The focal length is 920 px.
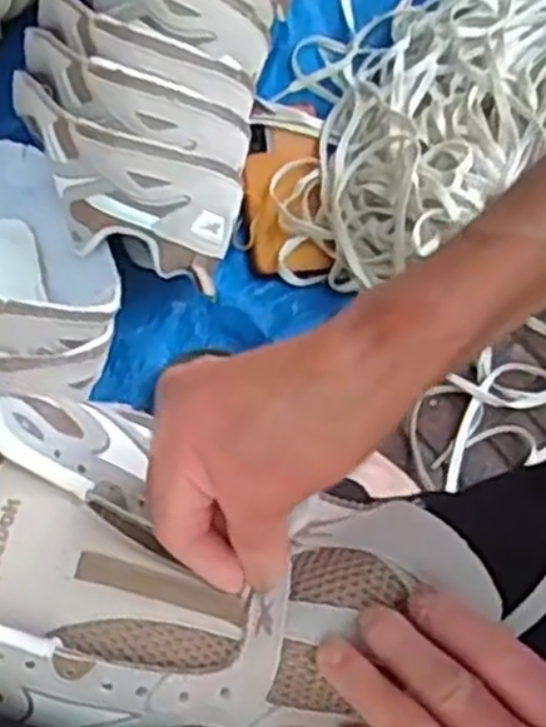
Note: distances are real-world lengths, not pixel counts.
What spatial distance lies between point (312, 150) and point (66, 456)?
1.804 feet

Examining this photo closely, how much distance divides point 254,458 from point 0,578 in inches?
3.97

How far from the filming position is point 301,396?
11.44 inches

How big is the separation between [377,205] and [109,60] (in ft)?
0.793

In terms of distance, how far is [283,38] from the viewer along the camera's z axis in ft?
2.819

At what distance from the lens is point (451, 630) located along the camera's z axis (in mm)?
302

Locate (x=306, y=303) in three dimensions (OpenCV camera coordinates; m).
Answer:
(0.024, -0.048, 0.784)

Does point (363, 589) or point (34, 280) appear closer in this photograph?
point (363, 589)

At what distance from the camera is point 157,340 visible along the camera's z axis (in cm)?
75.8

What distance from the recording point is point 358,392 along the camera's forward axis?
0.294 m

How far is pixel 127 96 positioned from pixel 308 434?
456 millimetres

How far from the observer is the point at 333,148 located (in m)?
0.843

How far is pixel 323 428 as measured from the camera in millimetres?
291

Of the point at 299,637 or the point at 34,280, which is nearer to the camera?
the point at 299,637

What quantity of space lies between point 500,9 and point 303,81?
0.575 feet

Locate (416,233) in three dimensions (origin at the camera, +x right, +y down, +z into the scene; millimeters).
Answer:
(105, -97, 739)

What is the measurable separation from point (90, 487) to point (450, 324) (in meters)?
0.136

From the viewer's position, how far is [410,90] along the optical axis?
826mm

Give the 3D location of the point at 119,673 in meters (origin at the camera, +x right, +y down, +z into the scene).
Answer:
(-0.052, 0.106, 0.303)

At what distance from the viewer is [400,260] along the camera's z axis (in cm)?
76.3
